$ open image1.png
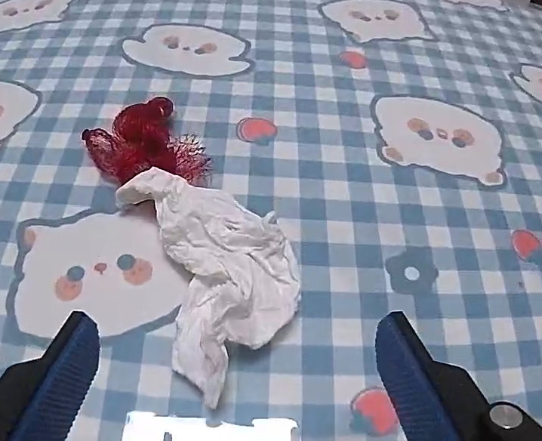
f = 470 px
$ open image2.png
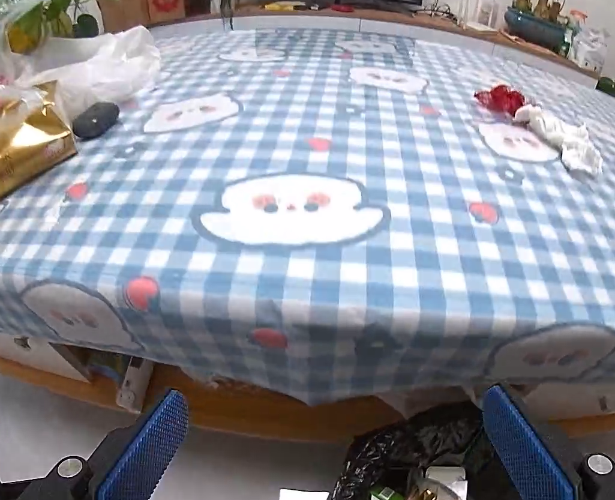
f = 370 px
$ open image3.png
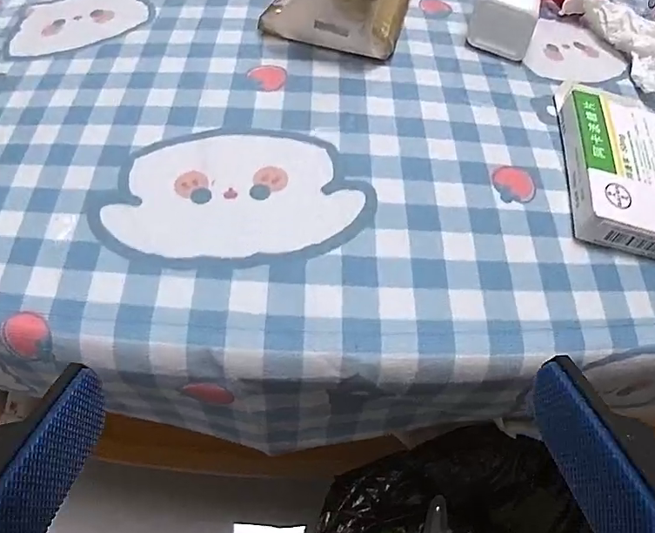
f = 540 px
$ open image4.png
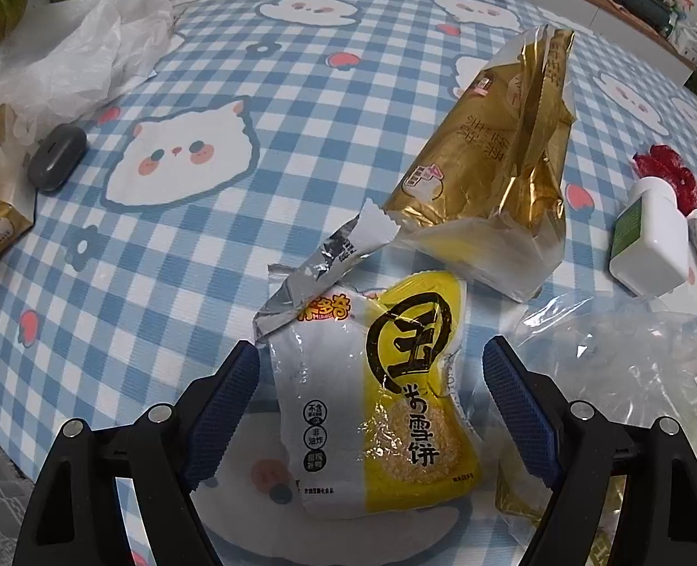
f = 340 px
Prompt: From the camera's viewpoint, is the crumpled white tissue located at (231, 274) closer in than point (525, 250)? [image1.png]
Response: yes

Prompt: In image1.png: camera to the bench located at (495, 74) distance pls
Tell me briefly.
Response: It's roughly 36.7 cm from the lens.

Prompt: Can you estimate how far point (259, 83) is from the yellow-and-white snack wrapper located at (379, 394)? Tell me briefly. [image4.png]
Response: Straight line: 20.8 cm.

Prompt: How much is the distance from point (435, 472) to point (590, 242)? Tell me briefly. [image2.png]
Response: roughly 37.3 cm

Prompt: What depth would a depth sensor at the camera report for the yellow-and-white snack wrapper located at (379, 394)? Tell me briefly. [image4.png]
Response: Somewhere near 10.9 cm.

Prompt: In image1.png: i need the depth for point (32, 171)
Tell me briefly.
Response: Approximately 26.5 cm.

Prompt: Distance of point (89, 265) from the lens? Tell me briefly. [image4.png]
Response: The camera is 15.1 cm from point (89, 265).

